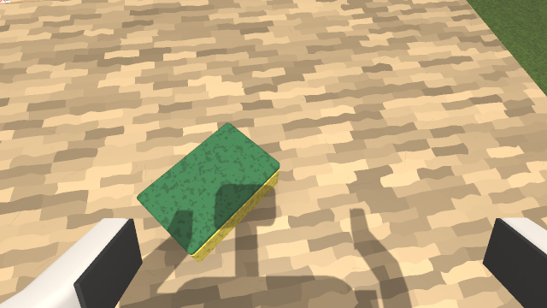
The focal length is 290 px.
Compute the x-y correction (tool frame, no approach) needed to point the gripper at point (401, 249). (Unit: m)
right by 0.083 metres and down by 0.088 metres
What is the remaining forward travel for the fingers to reach the sponge near (211, 190), in m?
0.102 metres
Before grasping point (242, 188), should you move the gripper right?
no
Determine if the end effector, advanced 0.05 metres along its pointing direction, would still be short of point (401, 249).
yes
Is the sponge near (211, 190) right of the gripper or left of it?
left
Gripper needs to go left or right to reach point (141, 169)?
left
In the direction the fingers point, how far is point (141, 169) ahead of the jaws, in m?
0.145 metres
